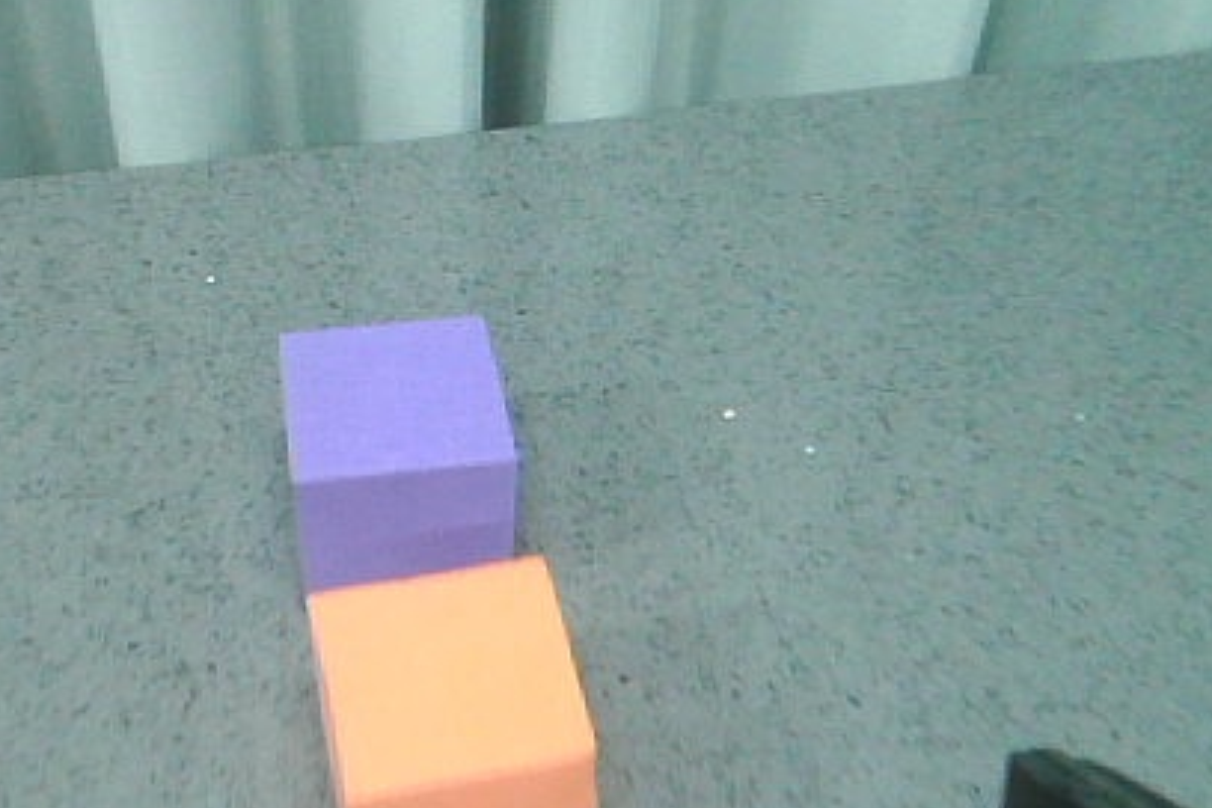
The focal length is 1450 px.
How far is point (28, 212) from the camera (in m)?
0.549
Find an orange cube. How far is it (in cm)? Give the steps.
Pixel: (461, 744)
Opposite edges: (330, 760), (588, 716)
Size in the image = √((588 - 330)² + (760 - 716)²) = 262 px
True size ≈ 5.8 cm
Depth = focal length · true size / size in the image = 1450 · 5.8 / 262 = 32.1 cm
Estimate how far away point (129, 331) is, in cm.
50.5
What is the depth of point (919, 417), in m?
0.479
